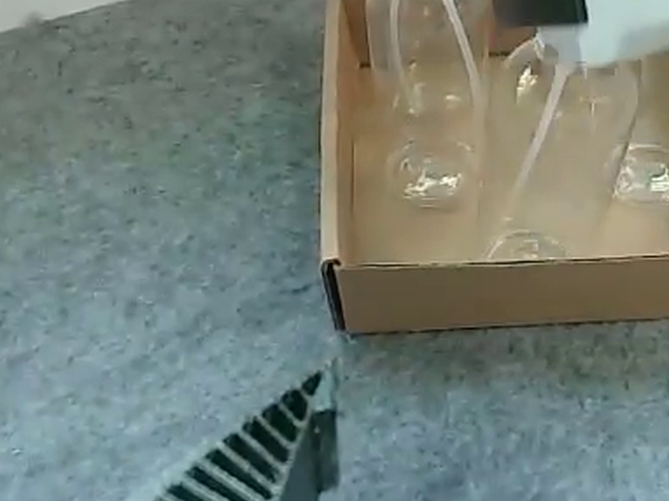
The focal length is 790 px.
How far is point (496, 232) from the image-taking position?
0.298 meters

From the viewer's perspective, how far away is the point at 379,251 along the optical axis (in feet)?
0.982

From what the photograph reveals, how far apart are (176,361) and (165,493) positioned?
184mm

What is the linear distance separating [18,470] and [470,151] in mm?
206

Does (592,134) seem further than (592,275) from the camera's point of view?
Yes

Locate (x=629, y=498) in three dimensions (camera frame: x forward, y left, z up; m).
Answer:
(0.231, -0.088, -0.074)

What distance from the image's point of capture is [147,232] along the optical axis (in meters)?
0.322

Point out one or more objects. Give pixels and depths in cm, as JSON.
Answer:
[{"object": "dip tube", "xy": [538, 160], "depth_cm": 31.8}, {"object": "cardboard box", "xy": [557, 291], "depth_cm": 25.3}]

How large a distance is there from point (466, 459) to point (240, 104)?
198 mm

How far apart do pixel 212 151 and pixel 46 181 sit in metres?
0.073

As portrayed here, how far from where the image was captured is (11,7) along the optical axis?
1.379ft

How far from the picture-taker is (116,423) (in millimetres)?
269

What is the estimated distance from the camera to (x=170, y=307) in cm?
29.7

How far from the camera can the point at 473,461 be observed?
0.244 meters

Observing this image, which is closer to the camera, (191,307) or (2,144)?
(191,307)

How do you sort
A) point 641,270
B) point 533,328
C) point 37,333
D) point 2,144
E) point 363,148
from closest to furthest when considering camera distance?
point 641,270, point 533,328, point 37,333, point 363,148, point 2,144

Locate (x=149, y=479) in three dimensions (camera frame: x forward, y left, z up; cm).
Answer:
(25.4, 5.9, -7.3)

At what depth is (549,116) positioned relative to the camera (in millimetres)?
333
